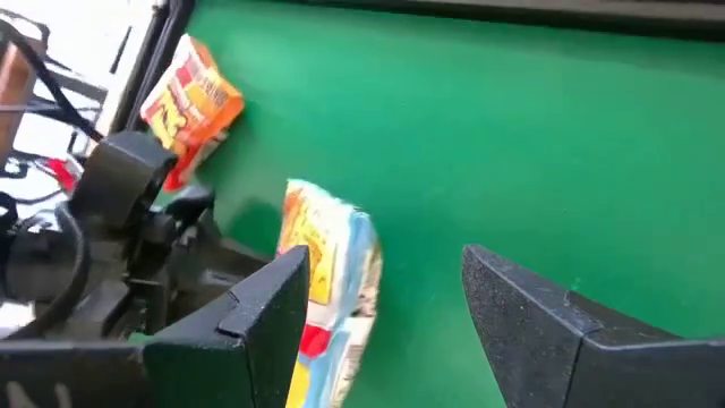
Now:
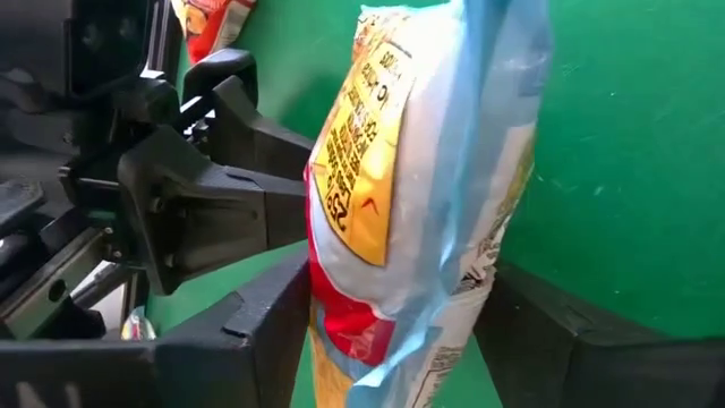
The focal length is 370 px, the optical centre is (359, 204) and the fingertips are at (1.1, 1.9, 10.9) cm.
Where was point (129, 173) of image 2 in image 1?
[165, 275]
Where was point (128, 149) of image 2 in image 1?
[161, 262]
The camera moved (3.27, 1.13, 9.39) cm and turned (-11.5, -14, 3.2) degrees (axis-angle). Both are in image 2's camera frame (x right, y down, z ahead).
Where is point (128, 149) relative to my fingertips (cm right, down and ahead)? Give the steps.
In image 1: (161, 262)
Lens distortion: small
Corrected for the turn = (161, 262) rotated by (11.5, 14, -3.2) degrees = (269, 193)
Shift in x = 269 - 128 = 141 px
Pixels from centre = 269 - 359 = -90 px
Depth = (focal length * move right - pixels from centre * move ahead) / shift = (370 * 3.27 - (-90) * 9.39) / 141 = (1209.9 - (-845.1)) / 141 = 2055 / 141 = 14.6 cm
Right of the camera = (x - centre x) * depth / focal length = (128 - 359) * 14.6 / 370 = -9.1 cm
Down from the camera = (y - centre y) * depth / focal length = (149 - 204) * 14.6 / 370 = -2.2 cm
Offset = (right, down, depth) - fingertips = (-9.1, -2.2, 14.6) - (1.1, 1.9, 10.9) = (-10.2, -4.1, 3.7) cm
Between the fingers? no
